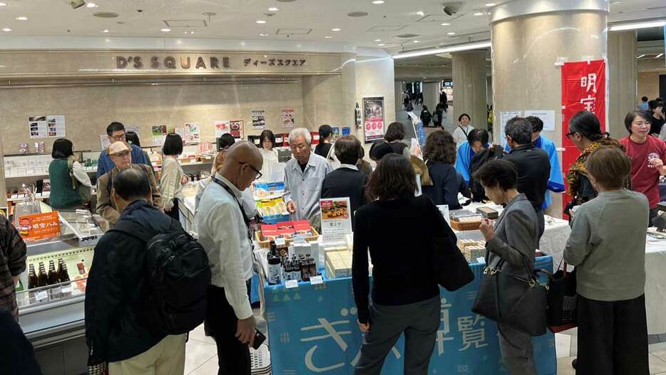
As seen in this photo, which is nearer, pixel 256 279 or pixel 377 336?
pixel 377 336

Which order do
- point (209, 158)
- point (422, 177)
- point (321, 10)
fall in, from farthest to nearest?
1. point (209, 158)
2. point (321, 10)
3. point (422, 177)

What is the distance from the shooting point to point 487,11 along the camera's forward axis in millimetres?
8539

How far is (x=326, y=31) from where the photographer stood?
32.1 ft

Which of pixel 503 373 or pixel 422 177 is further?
pixel 422 177

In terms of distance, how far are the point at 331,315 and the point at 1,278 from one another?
179cm

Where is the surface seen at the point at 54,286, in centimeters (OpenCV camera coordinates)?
(-164, 58, 315)

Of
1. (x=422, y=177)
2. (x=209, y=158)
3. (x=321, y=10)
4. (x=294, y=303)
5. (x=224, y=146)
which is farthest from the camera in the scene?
(x=209, y=158)

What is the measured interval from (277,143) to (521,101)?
17.3 feet

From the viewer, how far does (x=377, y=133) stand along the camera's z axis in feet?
44.5

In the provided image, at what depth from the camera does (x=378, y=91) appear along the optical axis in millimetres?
13766

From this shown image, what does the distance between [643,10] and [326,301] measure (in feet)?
30.4

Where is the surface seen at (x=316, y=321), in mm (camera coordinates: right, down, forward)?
(-102, 816, 3248)

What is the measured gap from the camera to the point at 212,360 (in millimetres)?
4180

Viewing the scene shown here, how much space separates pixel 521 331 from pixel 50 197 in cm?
597

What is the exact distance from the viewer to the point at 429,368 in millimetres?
3387

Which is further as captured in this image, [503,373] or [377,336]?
[503,373]

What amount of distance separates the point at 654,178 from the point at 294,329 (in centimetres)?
357

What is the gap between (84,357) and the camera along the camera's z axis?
325cm

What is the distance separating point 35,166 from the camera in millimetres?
8922

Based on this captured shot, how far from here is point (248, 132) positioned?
37.8ft

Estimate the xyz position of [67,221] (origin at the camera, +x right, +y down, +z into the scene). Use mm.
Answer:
(-2083, 263, 4184)

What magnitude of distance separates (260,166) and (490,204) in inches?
127
